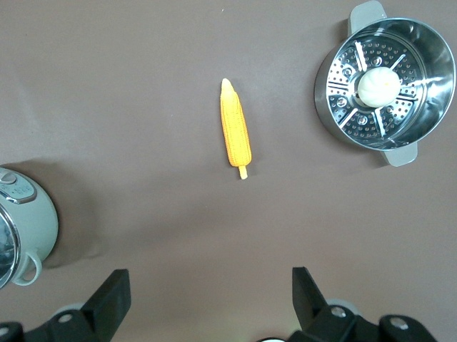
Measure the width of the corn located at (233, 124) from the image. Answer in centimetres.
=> 4.5 centimetres
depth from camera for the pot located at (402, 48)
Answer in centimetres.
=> 56.1 centimetres
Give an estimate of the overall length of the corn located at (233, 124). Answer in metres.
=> 0.213 metres
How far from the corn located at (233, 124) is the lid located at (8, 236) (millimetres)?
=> 467 millimetres
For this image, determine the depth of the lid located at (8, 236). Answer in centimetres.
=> 49.9 centimetres
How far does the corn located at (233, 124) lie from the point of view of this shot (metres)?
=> 0.556 metres
